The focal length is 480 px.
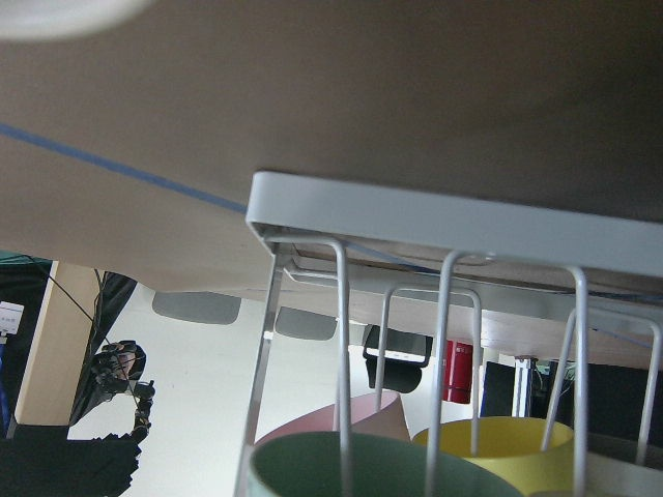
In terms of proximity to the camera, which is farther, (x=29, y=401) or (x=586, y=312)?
(x=29, y=401)

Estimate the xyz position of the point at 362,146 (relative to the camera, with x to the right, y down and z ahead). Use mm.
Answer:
(7, -24, 109)

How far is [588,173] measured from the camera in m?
0.105

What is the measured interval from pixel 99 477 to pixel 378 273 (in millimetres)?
1092

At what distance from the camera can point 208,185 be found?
0.156 meters

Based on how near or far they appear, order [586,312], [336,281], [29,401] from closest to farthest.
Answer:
[586,312] < [336,281] < [29,401]

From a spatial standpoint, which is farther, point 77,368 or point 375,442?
point 77,368

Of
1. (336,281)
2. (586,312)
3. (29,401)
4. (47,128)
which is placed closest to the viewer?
(47,128)

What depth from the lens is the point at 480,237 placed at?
0.128 meters

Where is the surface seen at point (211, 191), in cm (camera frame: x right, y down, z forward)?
(-4.1, -2.0, 16.3)

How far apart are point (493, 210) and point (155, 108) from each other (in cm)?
8.7

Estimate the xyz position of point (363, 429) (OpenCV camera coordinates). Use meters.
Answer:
(0.013, 0.076, 0.207)

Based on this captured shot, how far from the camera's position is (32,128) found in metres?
0.130

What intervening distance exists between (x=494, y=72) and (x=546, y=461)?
18.0 centimetres

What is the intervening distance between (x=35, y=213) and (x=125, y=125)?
17.0 cm

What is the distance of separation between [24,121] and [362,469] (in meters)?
0.149

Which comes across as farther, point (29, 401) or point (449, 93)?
point (29, 401)

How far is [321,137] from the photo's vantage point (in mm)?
107

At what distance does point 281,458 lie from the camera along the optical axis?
0.167 m

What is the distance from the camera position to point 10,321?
127.0 centimetres

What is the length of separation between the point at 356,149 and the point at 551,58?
0.049 metres

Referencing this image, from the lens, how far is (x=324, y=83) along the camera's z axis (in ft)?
0.281

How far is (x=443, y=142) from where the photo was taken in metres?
0.101
